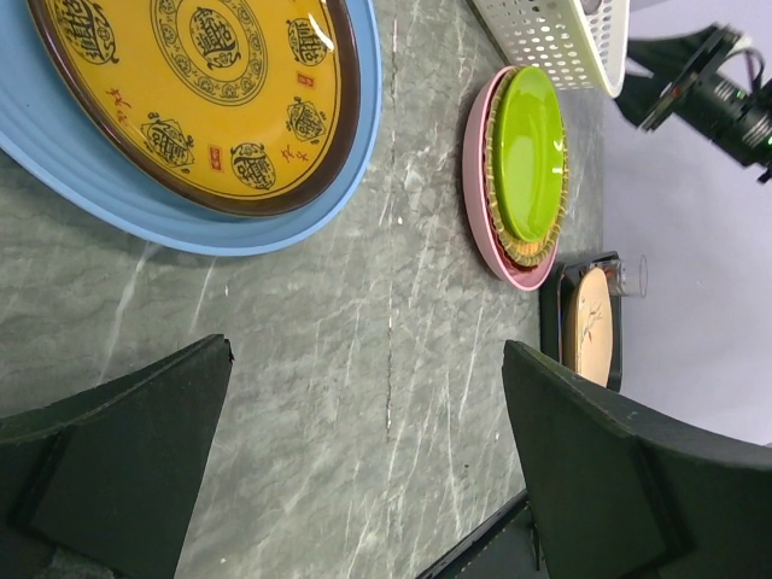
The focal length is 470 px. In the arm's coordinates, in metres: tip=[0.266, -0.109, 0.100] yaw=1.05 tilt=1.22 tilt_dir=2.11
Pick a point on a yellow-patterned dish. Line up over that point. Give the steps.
Yellow-patterned dish: pixel (229, 97)
Spot straight below the gripper: (203, 341)
Gap right in the image: about -0.002 m
Gap up in the image: about 0.105 m
Image right, in the arm's axes = (cos(yaw), sin(yaw)) = (cos(1.05), sin(1.05)) = (0.498, 0.867)
Image up, in the arm's axes = (-sin(yaw), cos(yaw)) = (-0.867, 0.498)
Move = gap right * image right + gap up * image up = -0.002 * (0.498, 0.867) + 0.105 * (-0.867, 0.498) = (-0.092, 0.051) m
New position = tip + move = (0.266, -0.109) + (-0.092, 0.051) = (0.174, -0.058) m
Length of the move = sqrt((-0.092)^2 + 0.051^2) = 0.105 m
Lined up before the move (within 0.02 m)? 0.105 >= 0.02, so no
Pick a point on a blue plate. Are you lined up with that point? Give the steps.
Blue plate: pixel (50, 135)
Spot straight below the gripper: (203, 341)
Gap right in the image: about -0.064 m
Gap up in the image: about 0.068 m
Image right, in the arm's axes = (cos(yaw), sin(yaw)) = (cos(1.05), sin(1.05)) = (0.498, 0.867)
Image up, in the arm's axes = (-sin(yaw), cos(yaw)) = (-0.867, 0.498)
Move = gap right * image right + gap up * image up = -0.064 * (0.498, 0.867) + 0.068 * (-0.867, 0.498) = (-0.091, -0.022) m
New position = tip + move = (0.266, -0.109) + (-0.091, -0.022) = (0.175, -0.131) m
Length of the move = sqrt((-0.091)^2 + (-0.022)^2) = 0.094 m
Lined up (within 0.02 m)? 0.094 >= 0.02, so no
